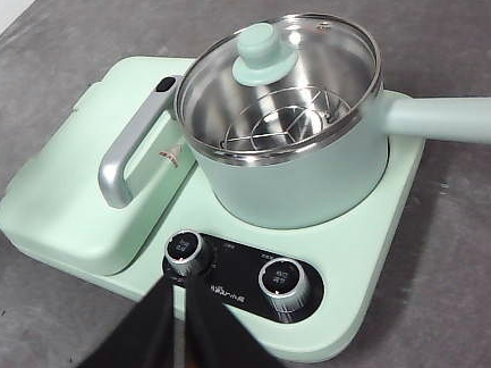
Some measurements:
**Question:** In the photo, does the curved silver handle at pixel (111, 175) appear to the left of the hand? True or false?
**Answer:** True.

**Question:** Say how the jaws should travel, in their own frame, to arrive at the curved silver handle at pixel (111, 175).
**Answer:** 5.5 cm left, 8.8 cm down and 29.4 cm forward.

